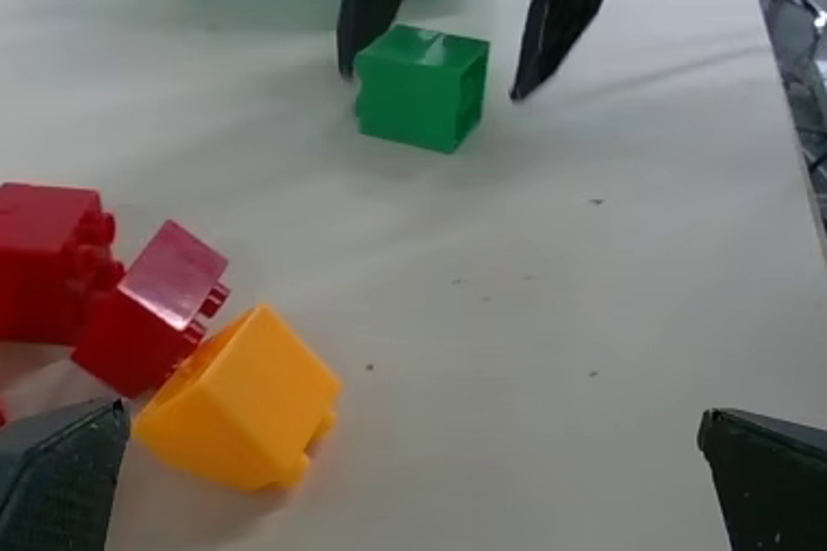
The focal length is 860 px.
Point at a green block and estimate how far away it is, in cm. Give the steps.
Pixel: (424, 85)
Edge pixels: (356, 74), (482, 100)
Span in the image = √((482 - 356)² + (100 - 74)²) = 129 px
Physical span ≈ 4.6 cm
Depth = focal length · physical span / span in the image = 860 · 4.6 / 129 = 30.7 cm
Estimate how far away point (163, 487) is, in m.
0.184
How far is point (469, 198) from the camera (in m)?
0.282
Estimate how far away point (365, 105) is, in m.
0.309
